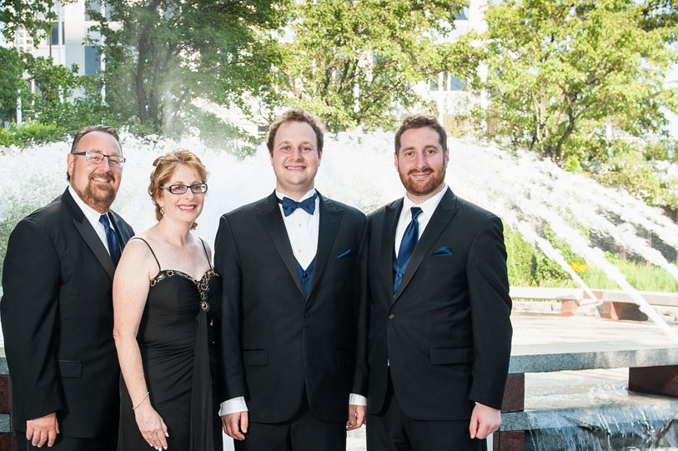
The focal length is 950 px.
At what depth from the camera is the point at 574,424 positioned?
903 cm

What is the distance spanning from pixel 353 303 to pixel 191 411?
0.82m

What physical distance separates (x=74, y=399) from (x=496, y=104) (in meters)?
28.6

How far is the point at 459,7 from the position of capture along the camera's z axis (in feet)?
109

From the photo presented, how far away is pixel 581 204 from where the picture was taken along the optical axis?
26.4m

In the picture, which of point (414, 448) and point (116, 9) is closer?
point (414, 448)

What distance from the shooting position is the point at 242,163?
24295 millimetres

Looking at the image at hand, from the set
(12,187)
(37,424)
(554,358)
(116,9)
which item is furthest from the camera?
(116,9)

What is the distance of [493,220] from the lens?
13.0 ft

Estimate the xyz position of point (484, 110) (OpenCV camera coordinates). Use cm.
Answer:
(468, -370, 3191)

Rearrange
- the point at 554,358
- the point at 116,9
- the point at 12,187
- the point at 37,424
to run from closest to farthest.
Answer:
the point at 37,424 → the point at 554,358 → the point at 12,187 → the point at 116,9

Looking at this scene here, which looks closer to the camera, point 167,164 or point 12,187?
point 167,164

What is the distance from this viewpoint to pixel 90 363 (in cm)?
385

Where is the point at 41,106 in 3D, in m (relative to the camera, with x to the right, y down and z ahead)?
(-9.48, -3.80, 29.88)

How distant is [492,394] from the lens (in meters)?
3.79

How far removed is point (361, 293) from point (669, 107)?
28.3 metres

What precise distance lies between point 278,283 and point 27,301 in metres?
1.04

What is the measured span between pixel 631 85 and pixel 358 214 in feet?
83.6

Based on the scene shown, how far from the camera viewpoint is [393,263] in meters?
4.03

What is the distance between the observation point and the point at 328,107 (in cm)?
3061

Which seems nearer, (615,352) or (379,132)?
(615,352)

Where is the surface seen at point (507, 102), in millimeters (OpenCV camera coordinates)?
(5175, -3777, 30486)

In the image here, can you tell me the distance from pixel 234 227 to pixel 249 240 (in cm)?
9
